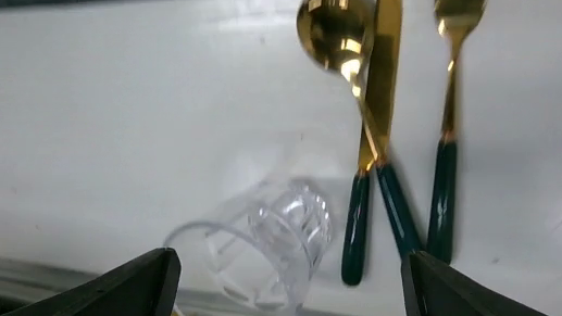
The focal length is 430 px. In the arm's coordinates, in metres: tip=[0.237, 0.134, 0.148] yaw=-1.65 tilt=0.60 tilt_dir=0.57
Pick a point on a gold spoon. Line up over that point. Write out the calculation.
Gold spoon: at (334, 29)
Where the gripper would land: (377, 161)
Offset right in the image ≈ -0.027 m
Offset up in the image ≈ 0.073 m
Image right, in the arm's axes = (cos(yaw), sin(yaw)) = (cos(-1.65), sin(-1.65)) = (-0.079, -0.997)
Image up, in the arm's axes = (-sin(yaw), cos(yaw)) = (0.997, -0.079)
Move = offset right × image right + offset up × image up = -0.027 × (-0.079, -0.997) + 0.073 × (0.997, -0.079) = (0.075, 0.021) m
Goal = tip + move = (0.237, 0.134) + (0.075, 0.021) = (0.312, 0.155) m
Length of the move = √(0.075² + 0.021²) = 0.078 m
Lined up already (within 0.02 m)? 0.078 ≥ 0.02, so no
